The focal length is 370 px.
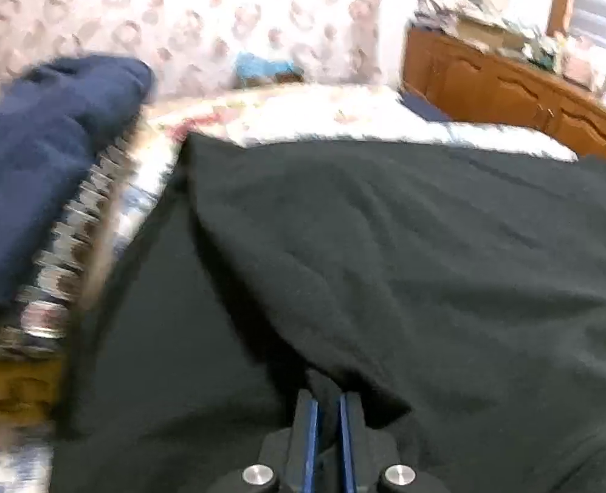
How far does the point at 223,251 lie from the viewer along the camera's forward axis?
19.1cm

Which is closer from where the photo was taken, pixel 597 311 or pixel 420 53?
pixel 597 311

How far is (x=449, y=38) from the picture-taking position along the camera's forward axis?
167.8cm

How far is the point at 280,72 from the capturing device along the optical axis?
1802 mm

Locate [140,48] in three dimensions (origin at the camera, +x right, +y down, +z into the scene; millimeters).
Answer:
(-824, -1031, 1583)

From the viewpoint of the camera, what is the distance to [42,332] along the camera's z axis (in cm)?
11.1

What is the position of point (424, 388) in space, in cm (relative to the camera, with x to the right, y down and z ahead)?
(4.9, 5.6, 13.6)

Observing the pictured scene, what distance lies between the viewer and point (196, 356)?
149 mm

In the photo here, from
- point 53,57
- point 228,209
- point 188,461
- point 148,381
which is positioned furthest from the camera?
point 53,57

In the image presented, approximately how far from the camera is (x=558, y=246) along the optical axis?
221mm

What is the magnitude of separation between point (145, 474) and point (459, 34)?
2.096 meters

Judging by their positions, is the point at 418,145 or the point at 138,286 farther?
the point at 418,145

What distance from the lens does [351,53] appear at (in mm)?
1964

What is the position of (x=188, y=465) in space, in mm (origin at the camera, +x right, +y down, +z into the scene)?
(-43, 76, 113)

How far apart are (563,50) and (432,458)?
199.9 centimetres

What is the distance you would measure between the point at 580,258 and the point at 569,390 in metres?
0.123

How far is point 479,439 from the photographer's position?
0.120 meters

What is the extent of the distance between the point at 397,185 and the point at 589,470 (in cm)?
19.9

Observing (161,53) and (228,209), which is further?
(161,53)

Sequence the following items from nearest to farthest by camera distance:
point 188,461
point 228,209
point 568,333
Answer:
point 188,461 < point 568,333 < point 228,209

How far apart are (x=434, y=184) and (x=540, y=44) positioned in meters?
1.900

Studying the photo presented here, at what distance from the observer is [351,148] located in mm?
288

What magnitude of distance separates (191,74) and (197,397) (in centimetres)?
198.7
